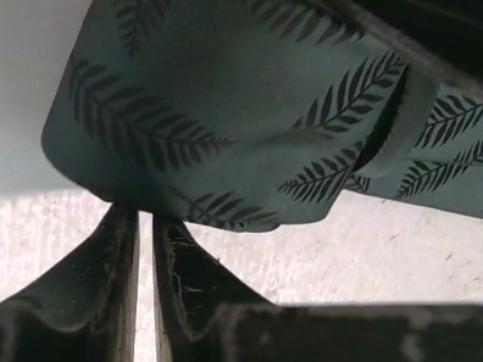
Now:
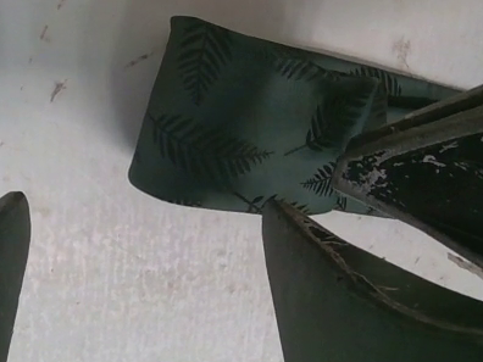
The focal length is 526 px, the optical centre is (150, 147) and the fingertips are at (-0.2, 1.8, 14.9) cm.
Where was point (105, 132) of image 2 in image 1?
[36, 63]
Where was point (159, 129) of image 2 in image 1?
[76, 81]
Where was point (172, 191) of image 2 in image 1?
[92, 174]
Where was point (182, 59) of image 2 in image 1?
out of view
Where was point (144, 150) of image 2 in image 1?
[58, 109]
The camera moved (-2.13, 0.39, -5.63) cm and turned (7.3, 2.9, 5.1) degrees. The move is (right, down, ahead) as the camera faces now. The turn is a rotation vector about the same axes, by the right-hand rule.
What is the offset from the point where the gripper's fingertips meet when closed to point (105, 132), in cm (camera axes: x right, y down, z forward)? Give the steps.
In image 1: (36, 63)
Lens distortion: small
With the camera's turn undone = (36, 63) rotated by (-7.3, -2.9, -5.1) degrees = (5, 142)
Disparity in x = 5 - 105 = -100 px
Pixels from centre = 5 - 150 = -145 px
Depth = (focal length × move right - pixels from centre × move ahead) / disparity = (526 × (-2.13) - (-145) × (-5.63)) / (-100) = (-1120.38 - 816.35) / (-100) = -1936.73 / (-100) = 19.4 cm
Right of the camera = (x - centre x) × depth / focal length = (105 - 150) × 19.4 / 526 = -1.7 cm
Down from the camera = (y - centre y) × depth / focal length = (132 - 147) × 19.4 / 526 = -0.6 cm
Offset = (right, down, depth) - fingertips = (-1.7, -0.6, 19.4) - (-0.2, 1.8, 14.9) = (-1.5, -2.4, 4.5) cm
Between the fingers? no
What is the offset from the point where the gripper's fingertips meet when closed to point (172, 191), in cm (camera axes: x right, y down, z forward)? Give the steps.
In image 1: (92, 174)
Lens distortion: small
With the camera's turn undone = (92, 174) rotated by (-7.3, -2.9, -5.1) degrees = (69, 249)
Disparity in x = 69 - 172 = -103 px
Pixels from centre = 69 - 150 = -81 px
Depth = (focal length × move right - pixels from centre × move ahead) / disparity = (526 × (-2.13) - (-81) × (-5.63)) / (-103) = (-1120.38 - 456.03) / (-103) = -1576.41 / (-103) = 15.3 cm
Right of the camera = (x - centre x) × depth / focal length = (172 - 150) × 15.3 / 526 = 0.6 cm
Down from the camera = (y - centre y) × depth / focal length = (191 - 147) × 15.3 / 526 = 1.3 cm
Offset = (right, down, depth) - fingertips = (0.6, 1.3, 15.3) - (-0.2, 1.8, 14.9) = (0.8, -0.5, 0.4) cm
Between the fingers? maybe
